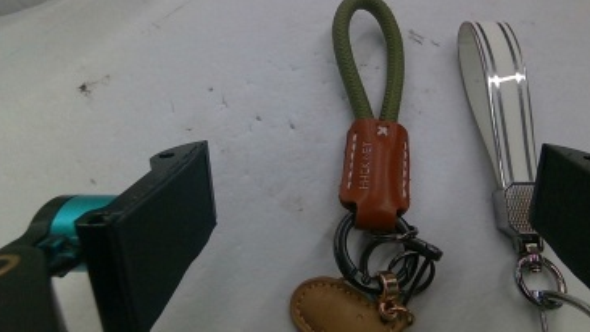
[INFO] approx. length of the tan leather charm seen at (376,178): 3.9 cm
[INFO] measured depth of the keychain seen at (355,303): 10.5 cm
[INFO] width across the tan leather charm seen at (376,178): 2.3 cm
